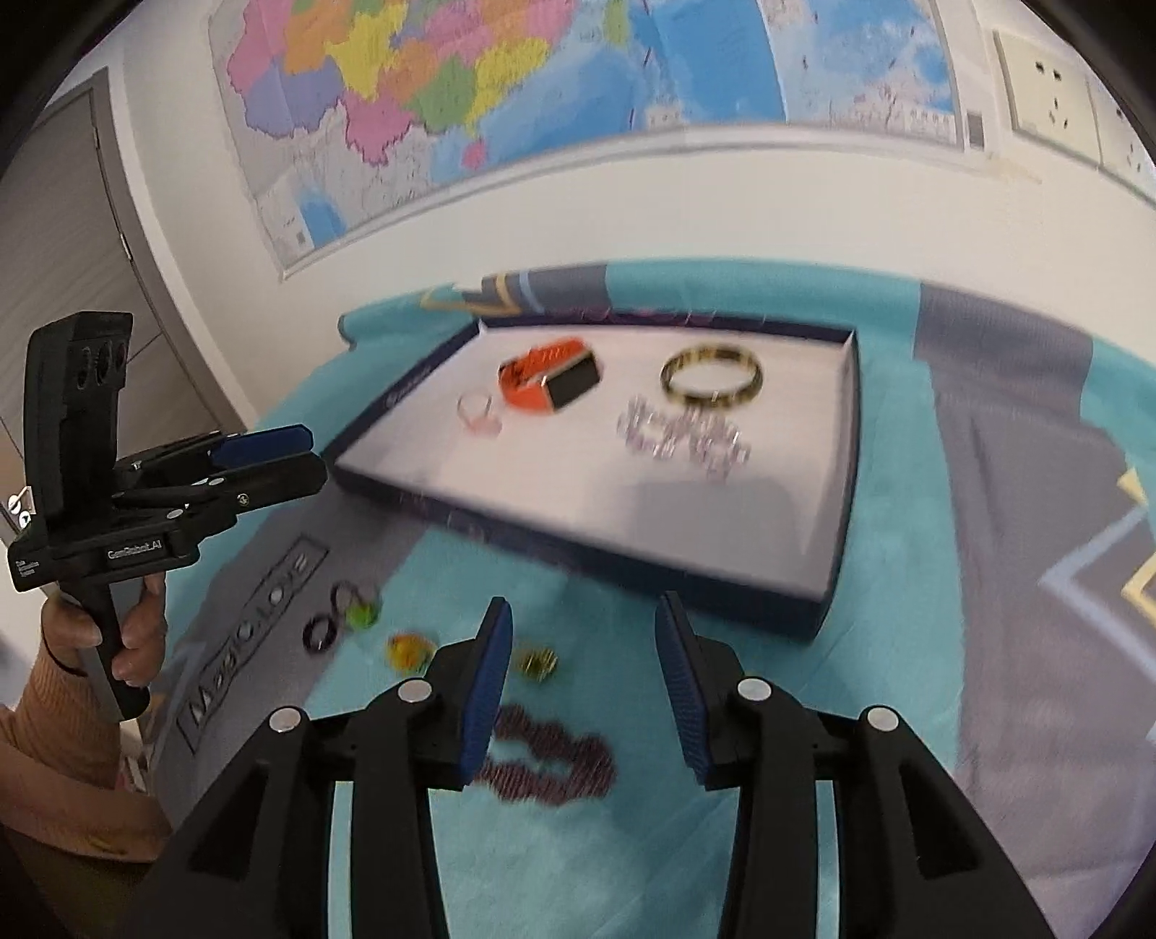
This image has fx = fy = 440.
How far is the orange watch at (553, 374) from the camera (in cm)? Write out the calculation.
Real size ≈ 6.2 cm
Edge pixels: (505, 400), (593, 354)
Size in the image = √((593 - 505)² + (400 - 354)²) = 99 px
Distance = focal length · real size / size in the image = 440 · 6.2 / 99 = 27.6 cm
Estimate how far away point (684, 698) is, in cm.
8.5
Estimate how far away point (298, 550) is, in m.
0.245
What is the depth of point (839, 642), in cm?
13.1
